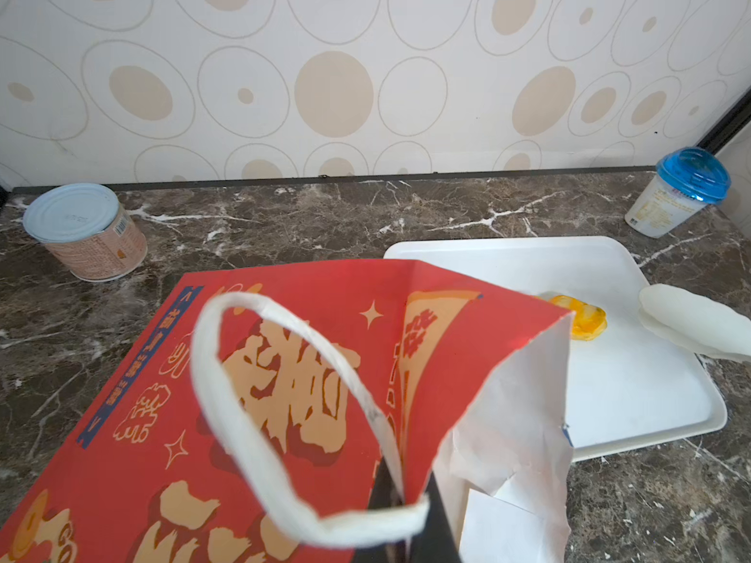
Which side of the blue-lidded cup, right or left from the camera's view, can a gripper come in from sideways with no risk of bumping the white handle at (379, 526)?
right
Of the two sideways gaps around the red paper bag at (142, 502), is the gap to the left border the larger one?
no
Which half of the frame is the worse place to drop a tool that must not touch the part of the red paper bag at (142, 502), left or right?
left
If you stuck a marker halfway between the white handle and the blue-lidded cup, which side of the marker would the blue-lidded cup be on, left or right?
right
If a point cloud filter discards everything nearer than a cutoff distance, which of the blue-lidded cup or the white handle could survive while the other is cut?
the blue-lidded cup
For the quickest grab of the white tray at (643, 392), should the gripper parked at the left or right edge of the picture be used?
right
